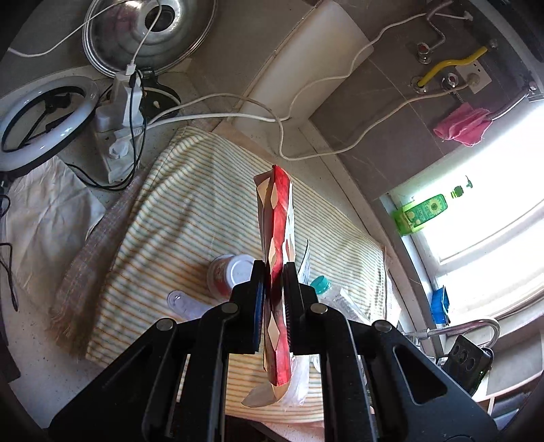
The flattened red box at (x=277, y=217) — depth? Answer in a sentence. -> In this image, the depth of the flattened red box at (x=277, y=217) is roughly 4.7 inches.
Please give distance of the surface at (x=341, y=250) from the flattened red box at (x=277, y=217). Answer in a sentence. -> Measured point to point, the surface at (x=341, y=250) and the flattened red box at (x=277, y=217) are 15.3 inches apart.
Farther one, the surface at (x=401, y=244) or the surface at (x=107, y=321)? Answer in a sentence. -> Ranking the surface at (x=401, y=244) and the surface at (x=107, y=321) by depth, the farther comes out as the surface at (x=401, y=244).
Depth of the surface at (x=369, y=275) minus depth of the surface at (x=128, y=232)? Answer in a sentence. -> Along the optical axis, the surface at (x=369, y=275) lies beyond the surface at (x=128, y=232) by 10.3 inches.
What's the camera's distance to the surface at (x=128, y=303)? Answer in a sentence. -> From the viewpoint of this photo, the surface at (x=128, y=303) is 7.3 inches away.
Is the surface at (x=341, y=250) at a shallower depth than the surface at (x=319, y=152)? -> Yes
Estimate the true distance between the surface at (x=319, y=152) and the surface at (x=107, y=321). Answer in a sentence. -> The distance from the surface at (x=319, y=152) to the surface at (x=107, y=321) is 25.7 inches.
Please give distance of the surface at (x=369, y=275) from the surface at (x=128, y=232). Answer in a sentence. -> The surface at (x=369, y=275) and the surface at (x=128, y=232) are 20.5 inches apart.
